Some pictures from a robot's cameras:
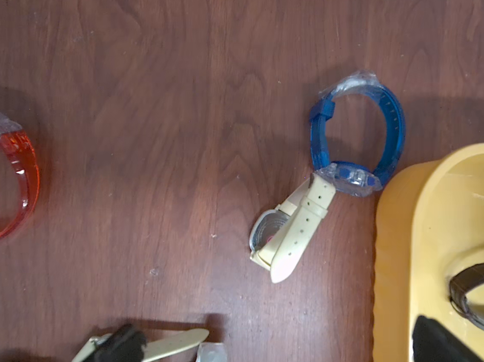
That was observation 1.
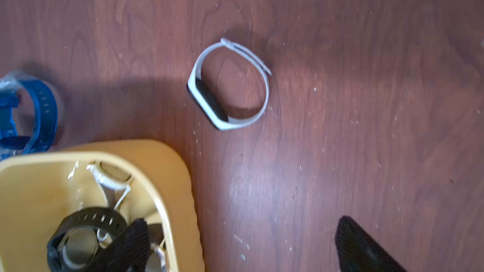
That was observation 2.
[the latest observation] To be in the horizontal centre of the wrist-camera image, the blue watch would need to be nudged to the right.
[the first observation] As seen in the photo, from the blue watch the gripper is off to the left.
